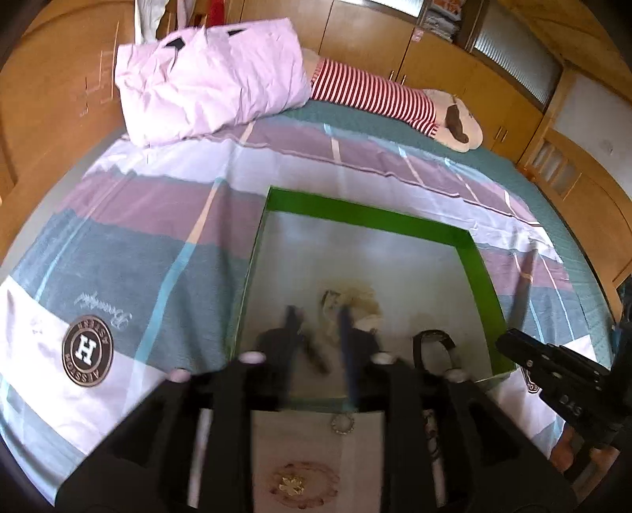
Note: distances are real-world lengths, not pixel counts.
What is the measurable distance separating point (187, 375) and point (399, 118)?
1.021 meters

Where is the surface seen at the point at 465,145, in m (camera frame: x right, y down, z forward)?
(0.596, -0.420, 0.770)

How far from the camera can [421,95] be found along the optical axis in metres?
0.789

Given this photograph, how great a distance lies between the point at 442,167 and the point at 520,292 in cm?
41.1

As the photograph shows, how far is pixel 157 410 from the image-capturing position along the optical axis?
0.051 m

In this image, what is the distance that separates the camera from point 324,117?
0.645 meters

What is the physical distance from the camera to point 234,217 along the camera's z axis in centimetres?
31.3

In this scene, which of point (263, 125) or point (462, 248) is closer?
point (462, 248)

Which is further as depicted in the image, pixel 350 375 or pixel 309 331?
pixel 309 331

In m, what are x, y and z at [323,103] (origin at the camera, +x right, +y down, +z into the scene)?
(0.026, -0.523, 0.751)

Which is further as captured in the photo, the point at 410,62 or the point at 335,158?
the point at 410,62

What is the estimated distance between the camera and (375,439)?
174 millimetres

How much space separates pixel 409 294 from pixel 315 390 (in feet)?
0.556

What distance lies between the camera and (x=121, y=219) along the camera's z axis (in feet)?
0.865

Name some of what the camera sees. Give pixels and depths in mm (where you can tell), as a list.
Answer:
- green-walled box [355,215]: 281 mm
- small ring [342,424]
- dark watch strap [432,347]: 246 mm

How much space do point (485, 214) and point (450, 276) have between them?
322mm

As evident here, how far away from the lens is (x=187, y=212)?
11.83 inches

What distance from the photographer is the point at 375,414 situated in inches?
7.51
